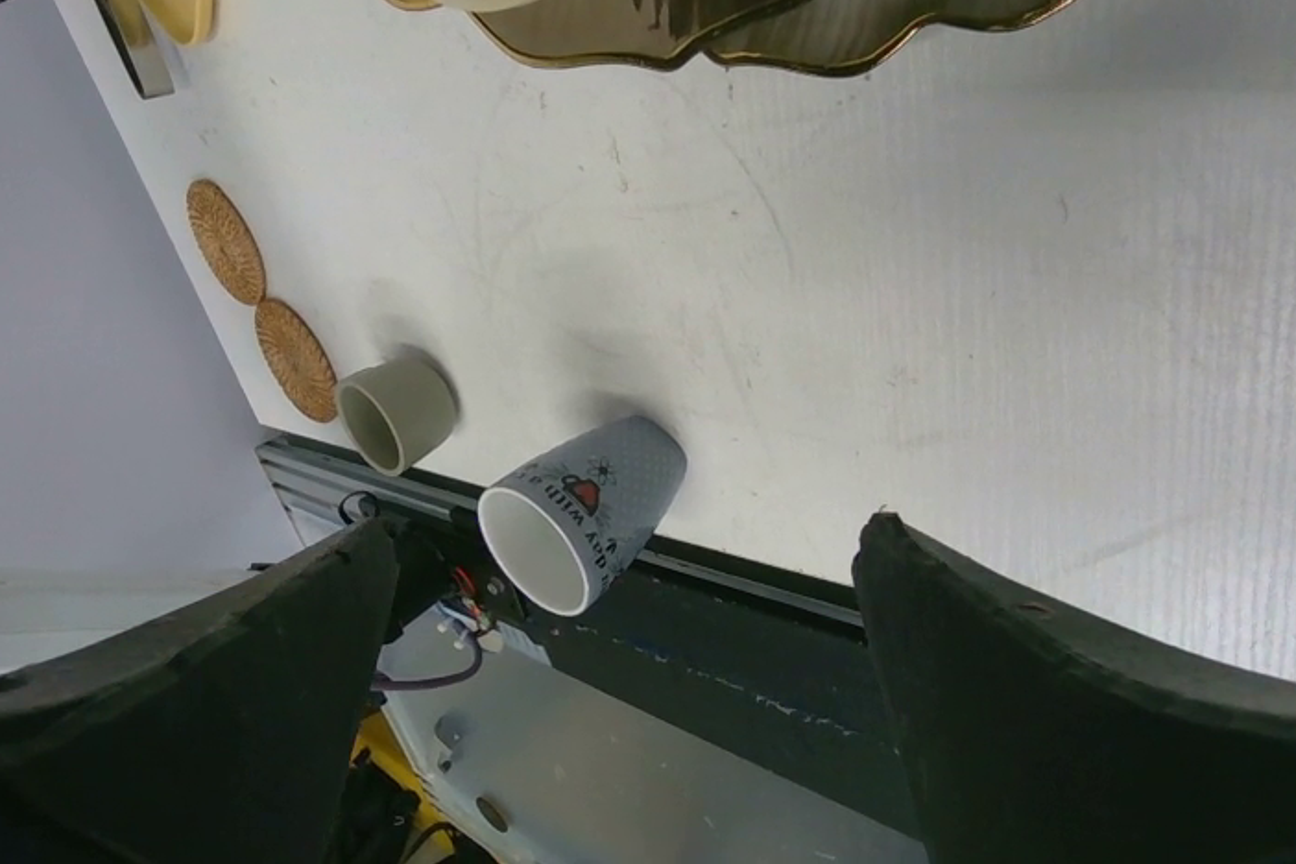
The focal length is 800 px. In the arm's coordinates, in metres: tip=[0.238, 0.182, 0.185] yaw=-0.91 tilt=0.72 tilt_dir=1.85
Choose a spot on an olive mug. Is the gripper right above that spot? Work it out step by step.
Olive mug: pixel (396, 414)
Spot straight below the gripper: (965, 245)
Error right in the picture ≈ -0.282 m
Error up in the picture ≈ -0.164 m
Picture right, in the arm's axes = (cos(yaw), sin(yaw)) = (cos(-0.91), sin(-0.91)) = (0.614, -0.790)
Picture up, in the arm's axes = (-sin(yaw), cos(yaw)) = (0.790, 0.614)
Move = error right × picture right + error up × picture up = -0.282 × (0.614, -0.790) + (-0.164) × (0.790, 0.614) = (-0.303, 0.122) m
Goal = tip + move = (0.238, 0.182) + (-0.303, 0.122) = (-0.065, 0.304) m
Distance to move = √((-0.303)² + 0.122²) = 0.327 m
Lined up (within 0.02 m)? 0.327 ≥ 0.02, so no
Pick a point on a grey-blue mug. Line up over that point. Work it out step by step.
Grey-blue mug: pixel (582, 514)
Spot straight below the gripper: (965, 245)
Error right in the picture ≈ -0.106 m
Error up in the picture ≈ -0.123 m
Picture right, in the arm's axes = (cos(yaw), sin(yaw)) = (cos(-0.91), sin(-0.91)) = (0.614, -0.790)
Picture up, in the arm's axes = (-sin(yaw), cos(yaw)) = (0.790, 0.614)
Move = error right × picture right + error up × picture up = -0.106 × (0.614, -0.790) + (-0.123) × (0.790, 0.614) = (-0.162, 0.008) m
Goal = tip + move = (0.238, 0.182) + (-0.162, 0.008) = (0.076, 0.190) m
Distance to move = √((-0.162)² + 0.008²) = 0.162 m
Lined up before moving (within 0.02 m)? 0.162 ≥ 0.02, so no
